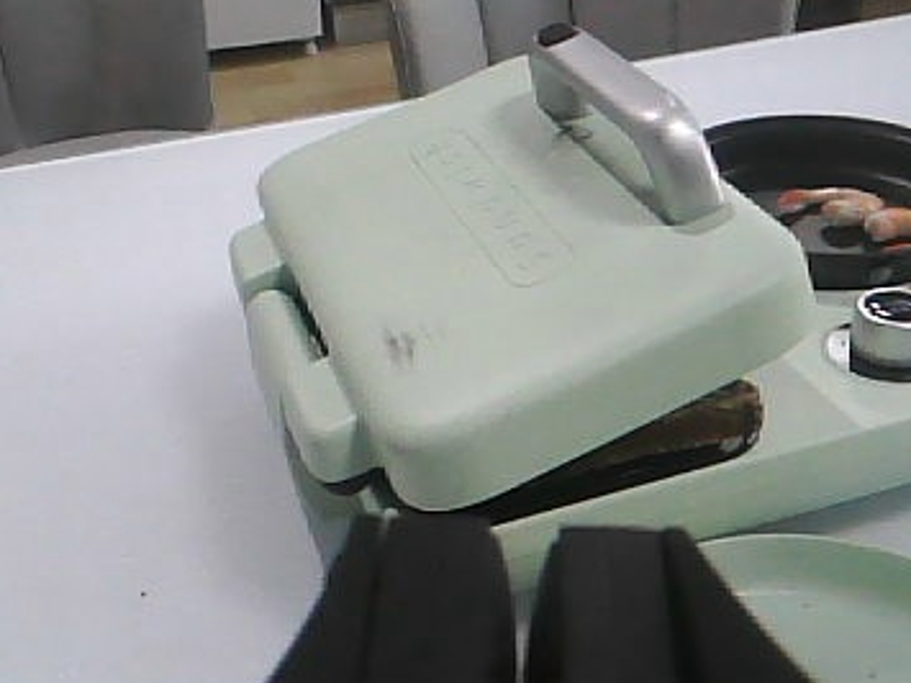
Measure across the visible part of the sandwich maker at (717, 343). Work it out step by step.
Real size ≈ 17.5 cm
Endpoints: (639, 71), (768, 520)
Size in the image = √((768 − 639)² + (520 − 71)²) = 467 px
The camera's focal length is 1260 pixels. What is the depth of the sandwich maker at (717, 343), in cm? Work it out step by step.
Depth = focal length × real size / size in the image = 1260 × 17.5 / 467 = 47.2 cm
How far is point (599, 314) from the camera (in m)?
0.427
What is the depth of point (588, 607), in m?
0.101
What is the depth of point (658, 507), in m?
0.445
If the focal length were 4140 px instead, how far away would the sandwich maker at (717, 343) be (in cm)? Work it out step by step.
Depth = focal length × real size / size in the image = 4140 × 17.5 / 467 = 155.1 cm
